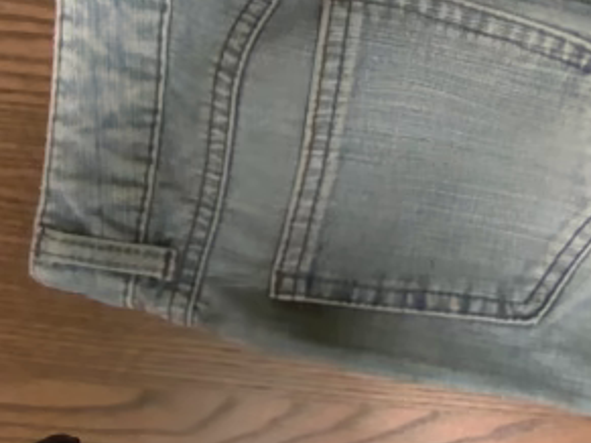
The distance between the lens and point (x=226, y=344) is 30.3 cm.
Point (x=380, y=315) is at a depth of 28.0 cm.
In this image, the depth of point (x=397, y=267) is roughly 27.2 cm.
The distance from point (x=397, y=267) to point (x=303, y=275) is 3.9 cm.
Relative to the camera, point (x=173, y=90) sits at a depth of 27.1 cm.
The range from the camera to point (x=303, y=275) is 28.0 cm.
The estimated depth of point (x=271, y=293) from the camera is 28.5 cm.
